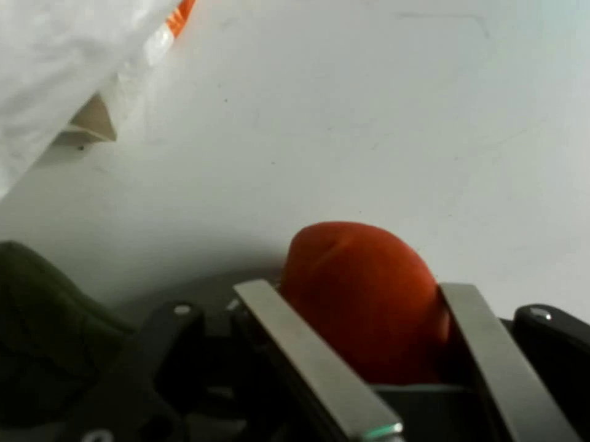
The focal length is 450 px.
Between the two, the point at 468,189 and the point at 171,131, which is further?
the point at 468,189

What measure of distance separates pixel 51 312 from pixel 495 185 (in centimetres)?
17.5

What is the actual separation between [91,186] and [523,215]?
0.575ft

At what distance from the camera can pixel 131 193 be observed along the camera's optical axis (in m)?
0.17

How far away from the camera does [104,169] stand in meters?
0.17

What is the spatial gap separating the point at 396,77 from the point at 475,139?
0.137ft

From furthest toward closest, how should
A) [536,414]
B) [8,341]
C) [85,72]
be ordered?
1. [8,341]
2. [85,72]
3. [536,414]

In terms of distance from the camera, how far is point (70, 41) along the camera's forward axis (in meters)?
0.09

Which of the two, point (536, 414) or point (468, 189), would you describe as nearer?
point (536, 414)

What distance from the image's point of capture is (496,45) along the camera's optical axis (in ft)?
0.63

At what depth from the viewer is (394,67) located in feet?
0.61

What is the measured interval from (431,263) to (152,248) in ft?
0.37

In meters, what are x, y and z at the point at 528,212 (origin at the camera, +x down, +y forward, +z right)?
(-0.003, 0.196, 0.097)

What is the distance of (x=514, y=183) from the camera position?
0.638 feet

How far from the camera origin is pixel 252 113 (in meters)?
0.18

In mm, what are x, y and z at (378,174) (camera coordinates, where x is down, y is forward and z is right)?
(-19, 185, 33)

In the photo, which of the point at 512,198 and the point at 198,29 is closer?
the point at 198,29

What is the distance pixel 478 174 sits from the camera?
0.19 m

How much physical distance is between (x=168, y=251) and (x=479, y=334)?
114mm

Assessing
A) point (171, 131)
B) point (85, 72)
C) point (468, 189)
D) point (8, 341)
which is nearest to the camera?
point (85, 72)

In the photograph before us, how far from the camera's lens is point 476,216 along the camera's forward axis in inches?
7.56

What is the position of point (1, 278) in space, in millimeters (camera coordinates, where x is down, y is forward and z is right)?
(19, 142, -97)

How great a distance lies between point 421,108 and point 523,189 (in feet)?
0.18
